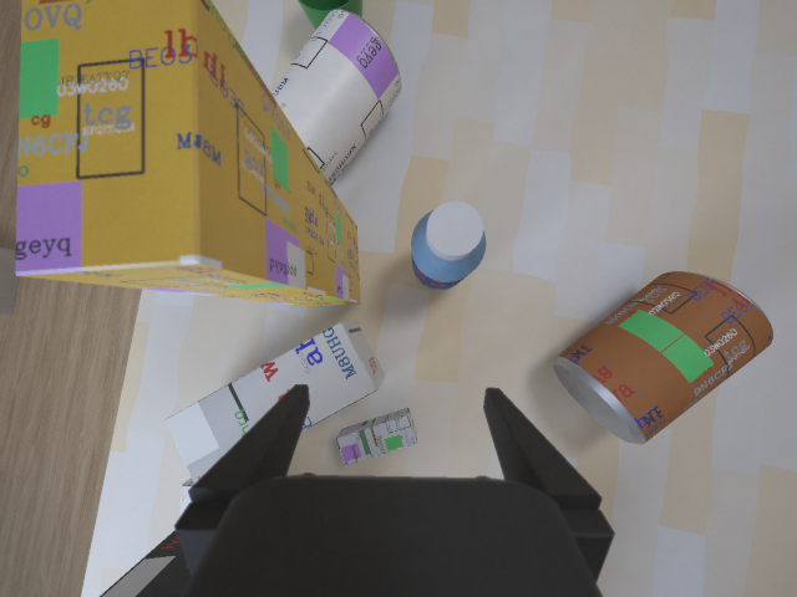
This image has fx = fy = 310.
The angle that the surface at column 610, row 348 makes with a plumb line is 36 deg.
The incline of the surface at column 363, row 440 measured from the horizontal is 0 deg.
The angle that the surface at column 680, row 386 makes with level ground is 10 deg.
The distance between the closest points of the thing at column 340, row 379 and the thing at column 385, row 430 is 2.2 cm.
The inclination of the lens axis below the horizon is 85 deg.
